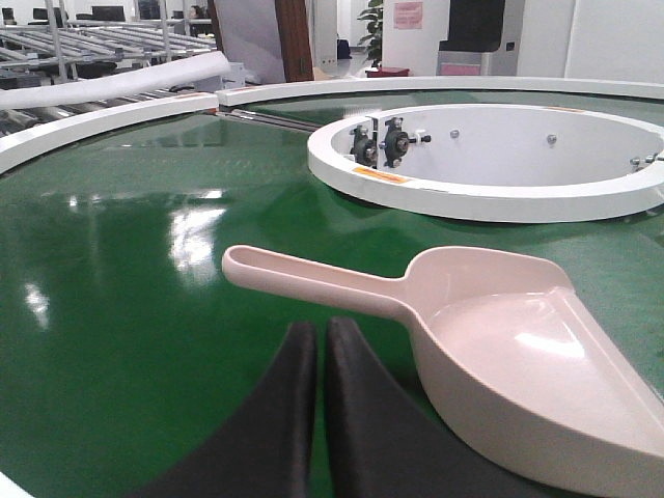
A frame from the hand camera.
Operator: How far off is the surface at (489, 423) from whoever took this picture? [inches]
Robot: 10.8 inches
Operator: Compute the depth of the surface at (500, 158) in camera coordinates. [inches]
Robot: 43.9 inches
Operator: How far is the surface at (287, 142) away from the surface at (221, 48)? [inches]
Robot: 55.0 inches
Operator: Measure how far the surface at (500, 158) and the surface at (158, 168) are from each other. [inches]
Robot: 28.2 inches
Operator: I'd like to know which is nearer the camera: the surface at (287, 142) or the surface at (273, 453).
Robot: the surface at (273, 453)
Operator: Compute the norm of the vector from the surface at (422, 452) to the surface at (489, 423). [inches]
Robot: 8.8 inches
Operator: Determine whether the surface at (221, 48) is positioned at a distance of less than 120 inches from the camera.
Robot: yes
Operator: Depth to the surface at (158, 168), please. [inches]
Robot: 33.4 inches
